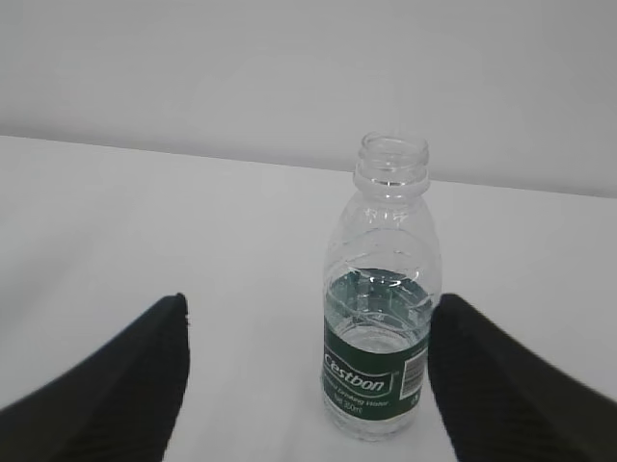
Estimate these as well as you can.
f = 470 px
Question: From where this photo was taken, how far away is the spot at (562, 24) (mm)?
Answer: Its depth is about 423 mm.

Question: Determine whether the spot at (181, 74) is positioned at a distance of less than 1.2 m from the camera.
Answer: yes

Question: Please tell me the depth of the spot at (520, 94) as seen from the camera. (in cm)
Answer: Close to 46.6 cm.

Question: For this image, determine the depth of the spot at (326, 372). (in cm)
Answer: 25.6 cm from the camera.

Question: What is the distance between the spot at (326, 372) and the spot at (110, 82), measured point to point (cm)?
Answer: About 46.2 cm, straight-line.

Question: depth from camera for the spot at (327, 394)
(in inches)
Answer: I'd say 10.3 in.

